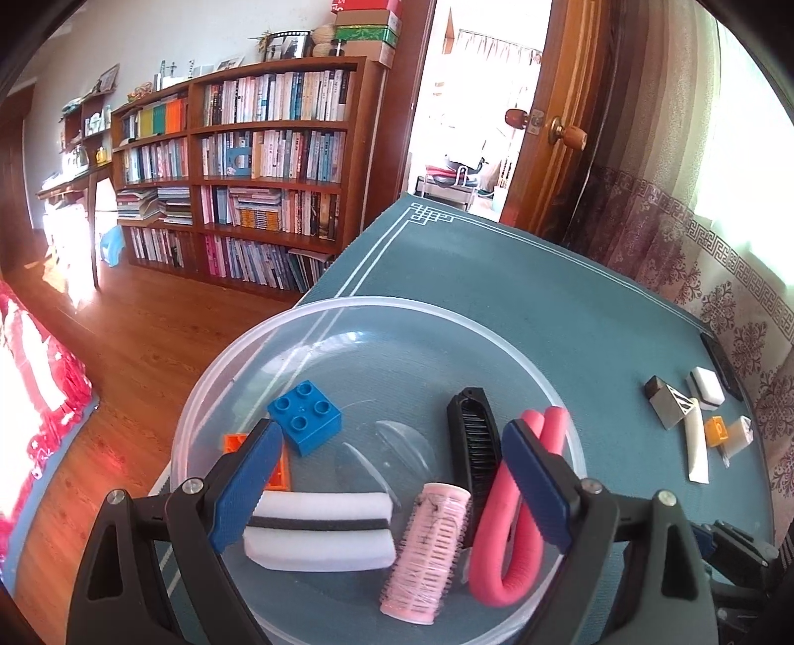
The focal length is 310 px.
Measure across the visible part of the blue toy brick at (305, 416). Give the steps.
True size ≈ 3.5 cm
Edges: (287, 391), (324, 441)
Apparent size = √((324 - 287)² + (441 - 391)²) = 62 px
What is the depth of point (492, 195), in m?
3.225
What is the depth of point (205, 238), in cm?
128.6
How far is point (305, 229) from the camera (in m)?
1.192
